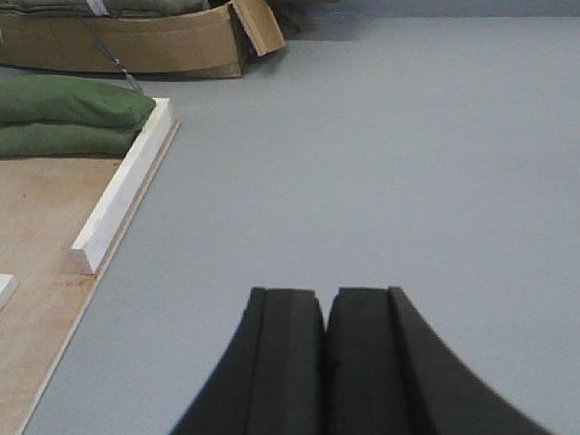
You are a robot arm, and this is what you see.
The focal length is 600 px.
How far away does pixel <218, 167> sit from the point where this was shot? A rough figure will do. Around 172 centimeters.
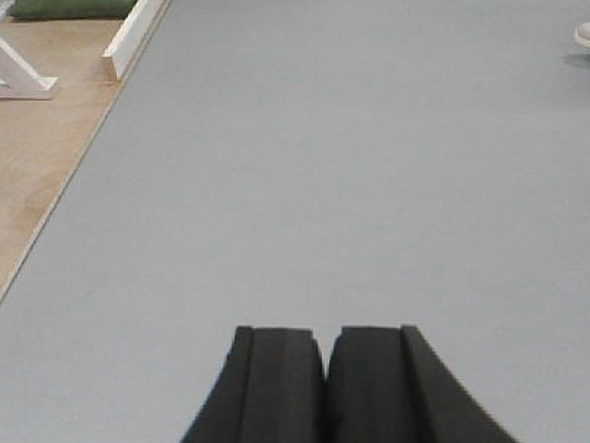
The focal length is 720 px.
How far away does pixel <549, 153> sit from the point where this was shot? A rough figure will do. Around 176 centimeters.
